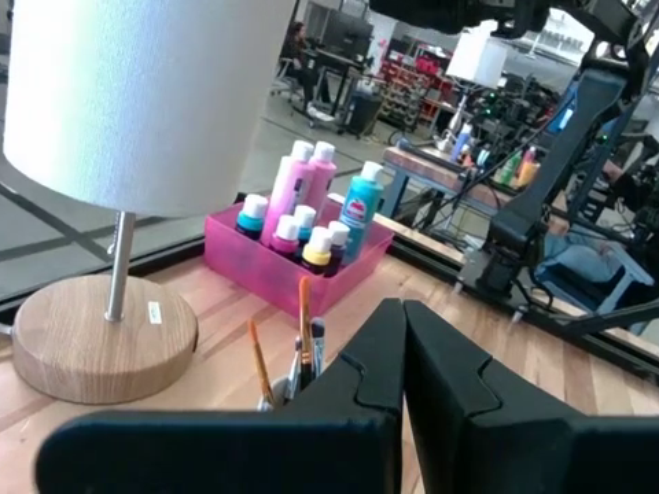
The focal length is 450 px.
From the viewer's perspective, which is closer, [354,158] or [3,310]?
[3,310]

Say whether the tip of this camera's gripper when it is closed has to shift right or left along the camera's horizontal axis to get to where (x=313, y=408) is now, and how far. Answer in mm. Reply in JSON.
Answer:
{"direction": "left", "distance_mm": 20}

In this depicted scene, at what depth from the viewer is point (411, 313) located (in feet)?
0.310

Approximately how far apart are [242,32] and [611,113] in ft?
1.989

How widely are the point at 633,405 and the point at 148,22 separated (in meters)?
0.709

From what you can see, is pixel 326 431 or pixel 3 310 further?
pixel 3 310

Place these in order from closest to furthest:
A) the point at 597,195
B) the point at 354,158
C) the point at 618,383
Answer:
the point at 618,383 → the point at 597,195 → the point at 354,158

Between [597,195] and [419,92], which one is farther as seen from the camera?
[419,92]

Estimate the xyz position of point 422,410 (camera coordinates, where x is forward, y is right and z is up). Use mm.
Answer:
(80, 17, -30)

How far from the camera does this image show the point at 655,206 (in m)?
1.506

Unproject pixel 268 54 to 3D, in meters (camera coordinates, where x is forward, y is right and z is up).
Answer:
(0.298, -0.040, 0.128)

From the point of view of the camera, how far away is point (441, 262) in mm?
815

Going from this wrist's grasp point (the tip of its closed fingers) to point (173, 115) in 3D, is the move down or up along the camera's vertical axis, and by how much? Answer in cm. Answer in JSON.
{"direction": "up", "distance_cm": 9.8}

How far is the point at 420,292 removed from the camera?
0.707m

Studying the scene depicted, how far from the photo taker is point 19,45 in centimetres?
26.3

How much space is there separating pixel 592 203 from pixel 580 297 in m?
0.435

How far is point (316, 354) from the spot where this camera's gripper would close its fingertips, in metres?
0.190

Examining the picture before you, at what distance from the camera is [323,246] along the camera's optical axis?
1.768 ft

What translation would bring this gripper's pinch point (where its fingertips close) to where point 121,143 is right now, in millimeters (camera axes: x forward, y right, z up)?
(159, -138, 80)

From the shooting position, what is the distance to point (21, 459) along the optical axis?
30.5cm

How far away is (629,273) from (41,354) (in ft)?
6.582

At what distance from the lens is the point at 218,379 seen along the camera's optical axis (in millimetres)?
417

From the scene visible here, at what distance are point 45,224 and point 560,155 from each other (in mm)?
2301

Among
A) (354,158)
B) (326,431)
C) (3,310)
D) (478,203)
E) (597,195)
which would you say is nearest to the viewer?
(326,431)

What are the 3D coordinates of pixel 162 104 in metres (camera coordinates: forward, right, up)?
(0.265, -0.096, 0.082)

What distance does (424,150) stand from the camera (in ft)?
6.683

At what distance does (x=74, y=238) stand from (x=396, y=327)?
2.413 meters
